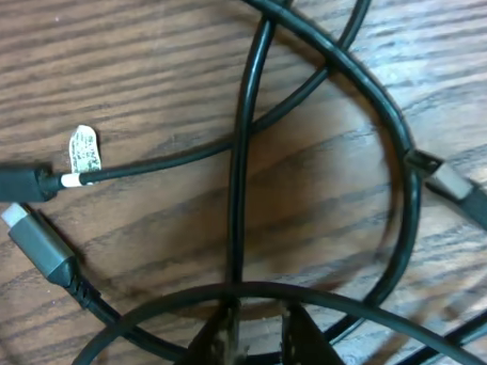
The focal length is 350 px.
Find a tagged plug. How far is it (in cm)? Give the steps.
Pixel: (18, 183)
Edge pixels: (17, 162), (17, 202)
Size in pixels = 202 - 162 = 40 px
Real size ≈ 1.3 cm
Distance from the camera = focal length × real size / size in pixels = 350 × 1.3 / 40 = 11.4 cm
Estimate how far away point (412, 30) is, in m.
0.096
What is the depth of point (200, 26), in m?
0.101
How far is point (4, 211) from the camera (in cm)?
11.6
